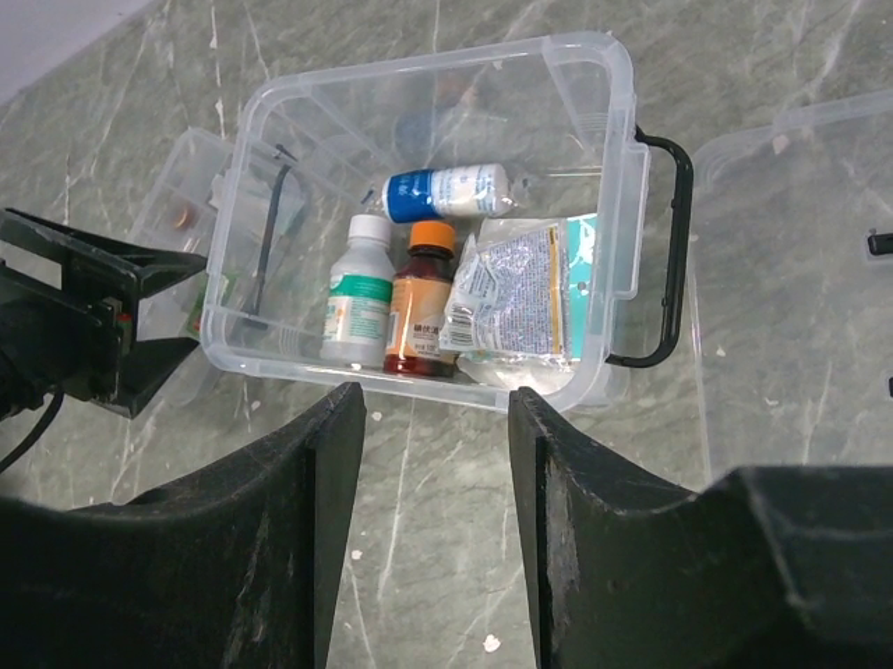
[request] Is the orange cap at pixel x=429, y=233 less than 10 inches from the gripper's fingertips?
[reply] Yes.
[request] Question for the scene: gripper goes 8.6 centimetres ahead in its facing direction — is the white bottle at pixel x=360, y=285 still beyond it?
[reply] Yes.
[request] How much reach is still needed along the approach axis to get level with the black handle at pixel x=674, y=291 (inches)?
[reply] 3.6 inches.
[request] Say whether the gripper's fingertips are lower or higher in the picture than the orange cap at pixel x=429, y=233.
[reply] Lower.
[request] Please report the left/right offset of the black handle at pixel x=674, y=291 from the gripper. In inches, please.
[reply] Right 4.0 inches.
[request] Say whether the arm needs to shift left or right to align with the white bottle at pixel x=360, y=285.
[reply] Left.
